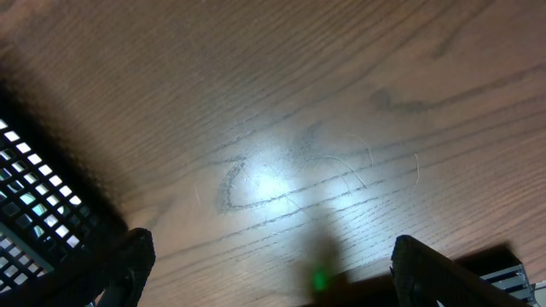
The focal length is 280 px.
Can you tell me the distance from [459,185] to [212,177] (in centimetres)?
22.4

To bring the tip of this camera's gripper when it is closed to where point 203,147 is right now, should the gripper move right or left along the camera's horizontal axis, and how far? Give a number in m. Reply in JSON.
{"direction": "left", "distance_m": 0.060}

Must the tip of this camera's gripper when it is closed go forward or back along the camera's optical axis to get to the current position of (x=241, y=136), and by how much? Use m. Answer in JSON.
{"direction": "forward", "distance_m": 0.148}

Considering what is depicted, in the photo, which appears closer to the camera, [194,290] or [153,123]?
[153,123]

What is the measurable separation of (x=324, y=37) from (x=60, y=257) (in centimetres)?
26.2

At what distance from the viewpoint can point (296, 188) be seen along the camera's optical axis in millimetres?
259

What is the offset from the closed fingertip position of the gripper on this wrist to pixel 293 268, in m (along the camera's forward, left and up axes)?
(0.204, -0.025, -0.091)

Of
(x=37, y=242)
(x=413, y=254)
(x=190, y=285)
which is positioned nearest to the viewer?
(x=413, y=254)

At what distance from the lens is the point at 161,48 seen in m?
0.217

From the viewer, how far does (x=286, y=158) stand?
248mm

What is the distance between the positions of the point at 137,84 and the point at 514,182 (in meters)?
0.335

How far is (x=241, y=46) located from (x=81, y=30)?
0.417ft

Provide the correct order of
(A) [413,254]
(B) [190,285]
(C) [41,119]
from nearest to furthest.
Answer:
(A) [413,254], (C) [41,119], (B) [190,285]

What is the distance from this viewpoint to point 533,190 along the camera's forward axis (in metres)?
0.243

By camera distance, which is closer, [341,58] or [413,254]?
[413,254]

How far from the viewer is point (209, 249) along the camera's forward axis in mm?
297

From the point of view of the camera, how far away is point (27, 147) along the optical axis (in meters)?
0.240

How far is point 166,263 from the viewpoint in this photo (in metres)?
0.309

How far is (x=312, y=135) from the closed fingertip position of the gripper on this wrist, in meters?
0.155

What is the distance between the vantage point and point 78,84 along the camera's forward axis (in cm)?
23.4

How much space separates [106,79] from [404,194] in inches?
11.03

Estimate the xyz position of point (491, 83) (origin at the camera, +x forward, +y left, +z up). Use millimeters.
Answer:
(210, -169, 53)

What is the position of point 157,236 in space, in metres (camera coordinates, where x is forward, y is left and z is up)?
(0.295, 0.121, -0.090)

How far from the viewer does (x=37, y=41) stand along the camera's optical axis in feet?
0.727

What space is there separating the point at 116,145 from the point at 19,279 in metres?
0.180

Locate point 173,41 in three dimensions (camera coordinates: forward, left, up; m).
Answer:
(0.214, 0.075, 0.086)
